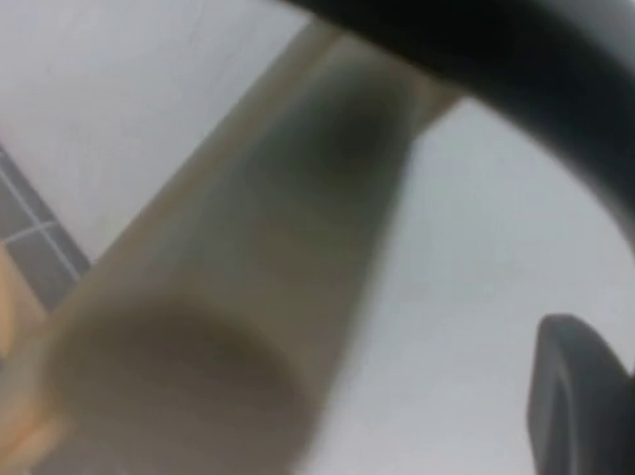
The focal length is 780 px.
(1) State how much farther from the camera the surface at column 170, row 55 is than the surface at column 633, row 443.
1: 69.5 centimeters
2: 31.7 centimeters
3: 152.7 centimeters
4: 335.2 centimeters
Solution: 2: 31.7 centimeters
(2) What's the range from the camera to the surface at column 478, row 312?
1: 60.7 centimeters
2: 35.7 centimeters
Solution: 2: 35.7 centimeters
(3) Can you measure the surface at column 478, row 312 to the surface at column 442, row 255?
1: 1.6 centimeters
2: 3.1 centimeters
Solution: 2: 3.1 centimeters
